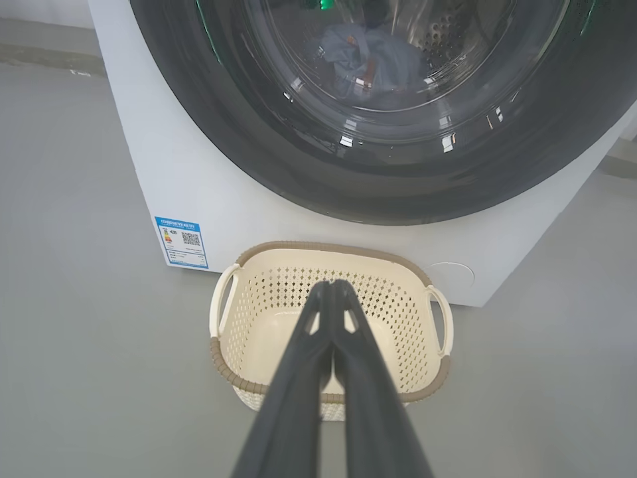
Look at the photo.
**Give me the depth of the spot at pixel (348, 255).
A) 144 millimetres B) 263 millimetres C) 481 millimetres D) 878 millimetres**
C

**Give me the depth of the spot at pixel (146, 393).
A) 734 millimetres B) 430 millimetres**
B

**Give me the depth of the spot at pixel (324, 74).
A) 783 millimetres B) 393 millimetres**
B

